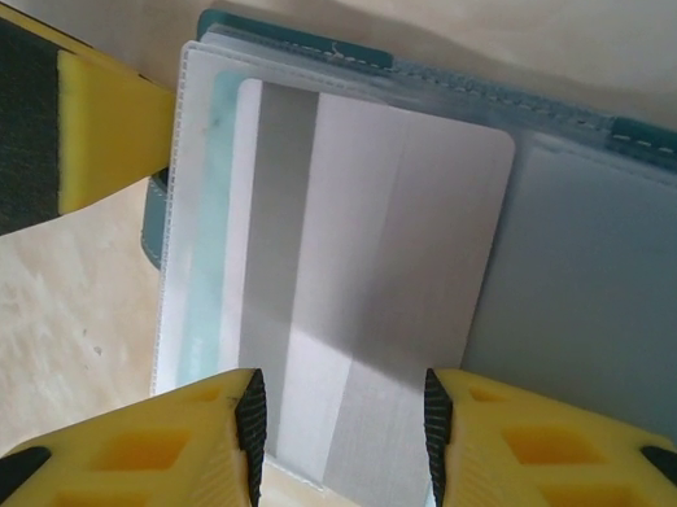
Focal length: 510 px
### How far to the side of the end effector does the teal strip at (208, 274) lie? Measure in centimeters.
left 3.3

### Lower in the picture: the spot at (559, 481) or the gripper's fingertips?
the spot at (559, 481)

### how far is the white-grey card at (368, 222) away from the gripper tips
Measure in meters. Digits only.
0.032

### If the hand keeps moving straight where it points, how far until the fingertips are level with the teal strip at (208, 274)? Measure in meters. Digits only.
0.035

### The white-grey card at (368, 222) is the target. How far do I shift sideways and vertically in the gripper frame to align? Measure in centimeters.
right 0.4, up 2.6

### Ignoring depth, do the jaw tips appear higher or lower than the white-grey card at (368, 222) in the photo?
lower

